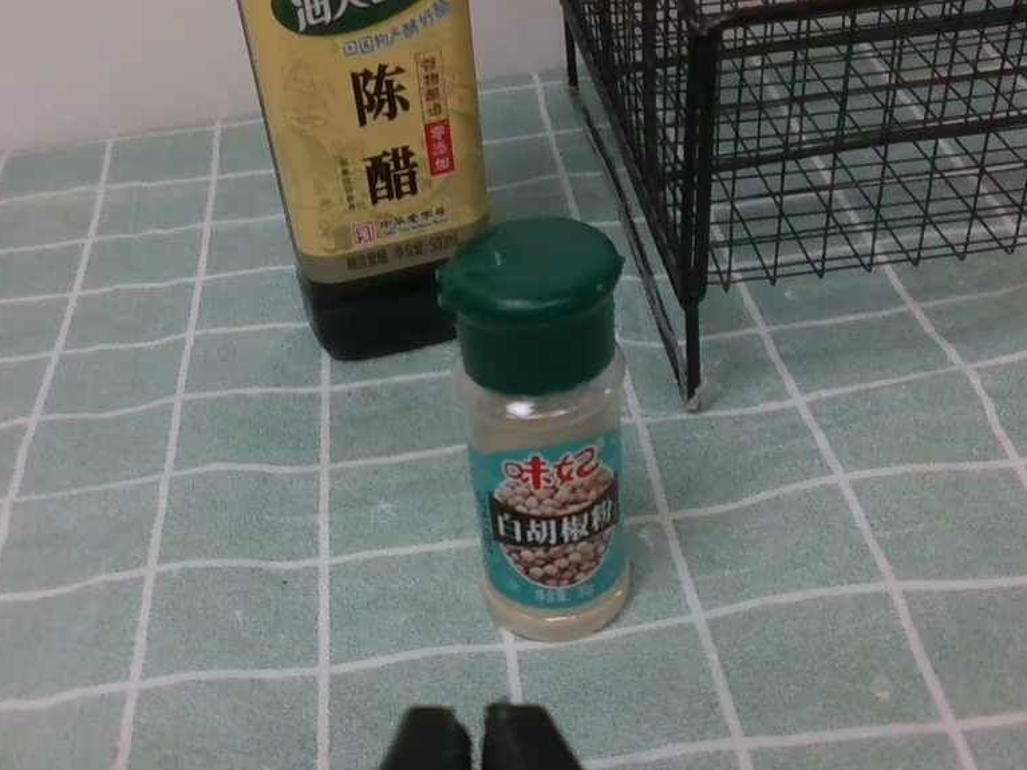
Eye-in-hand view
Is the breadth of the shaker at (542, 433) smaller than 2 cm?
no
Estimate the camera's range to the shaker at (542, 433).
about 25.9 cm
